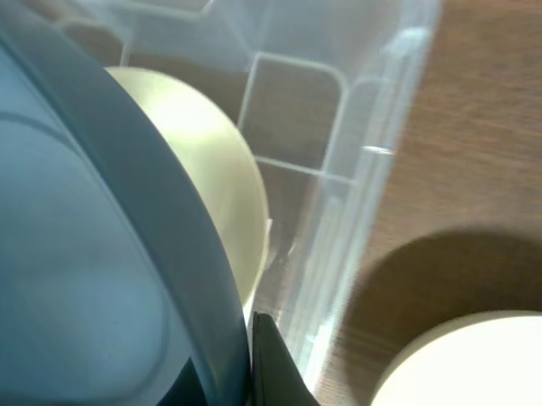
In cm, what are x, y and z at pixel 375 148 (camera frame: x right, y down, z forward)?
(7.5, -4.0, 27.4)

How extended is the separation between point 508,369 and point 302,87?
0.251 metres

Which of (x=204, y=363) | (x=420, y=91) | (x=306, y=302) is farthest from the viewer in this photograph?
(x=306, y=302)

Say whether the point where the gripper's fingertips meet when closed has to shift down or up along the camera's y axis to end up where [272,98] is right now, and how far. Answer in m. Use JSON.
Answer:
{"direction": "up", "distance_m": 0.112}

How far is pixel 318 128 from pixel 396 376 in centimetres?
17.8

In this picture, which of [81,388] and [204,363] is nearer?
[204,363]

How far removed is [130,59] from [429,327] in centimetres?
30.9

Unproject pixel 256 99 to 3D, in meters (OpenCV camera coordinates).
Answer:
(-0.011, -0.077, 0.274)

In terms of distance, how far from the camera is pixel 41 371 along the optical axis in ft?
0.437

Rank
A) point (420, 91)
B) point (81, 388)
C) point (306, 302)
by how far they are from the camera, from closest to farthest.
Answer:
1. point (81, 388)
2. point (420, 91)
3. point (306, 302)

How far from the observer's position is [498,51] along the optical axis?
10.20 inches

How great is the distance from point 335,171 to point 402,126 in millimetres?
55

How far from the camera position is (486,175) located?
0.269m

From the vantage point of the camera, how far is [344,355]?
0.293 metres

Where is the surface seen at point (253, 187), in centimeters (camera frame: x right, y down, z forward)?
(-1.2, -1.0, 23.1)

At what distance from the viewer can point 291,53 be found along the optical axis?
0.878 ft

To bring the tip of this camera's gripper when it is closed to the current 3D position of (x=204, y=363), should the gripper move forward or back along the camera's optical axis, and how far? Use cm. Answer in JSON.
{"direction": "back", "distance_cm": 3.0}

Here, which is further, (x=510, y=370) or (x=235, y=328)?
(x=510, y=370)

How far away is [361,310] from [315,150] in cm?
12.7

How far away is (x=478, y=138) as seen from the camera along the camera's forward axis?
0.267m

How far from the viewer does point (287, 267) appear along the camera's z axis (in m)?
0.288

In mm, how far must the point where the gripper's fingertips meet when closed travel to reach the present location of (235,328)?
19

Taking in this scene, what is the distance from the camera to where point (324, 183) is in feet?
0.915

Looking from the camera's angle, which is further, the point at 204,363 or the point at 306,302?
the point at 306,302

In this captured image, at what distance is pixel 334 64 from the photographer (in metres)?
0.268

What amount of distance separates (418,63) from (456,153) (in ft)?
0.224

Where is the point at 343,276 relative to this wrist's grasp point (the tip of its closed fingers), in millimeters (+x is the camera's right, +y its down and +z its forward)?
(65, 22, 192)
